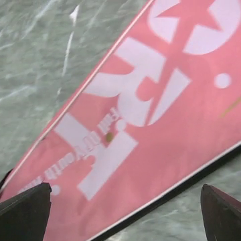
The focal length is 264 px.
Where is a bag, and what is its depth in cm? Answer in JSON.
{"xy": [182, 100], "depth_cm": 27.7}
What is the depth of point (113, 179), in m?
0.29
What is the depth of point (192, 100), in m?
0.27
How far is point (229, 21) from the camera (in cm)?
27.3
